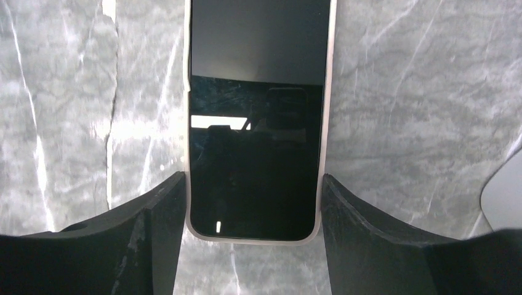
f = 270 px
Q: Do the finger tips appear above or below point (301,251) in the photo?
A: Above.
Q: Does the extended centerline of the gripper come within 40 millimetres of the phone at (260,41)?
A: No.
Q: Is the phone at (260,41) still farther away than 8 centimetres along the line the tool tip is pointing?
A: No.
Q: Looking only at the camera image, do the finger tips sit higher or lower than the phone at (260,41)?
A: Lower.
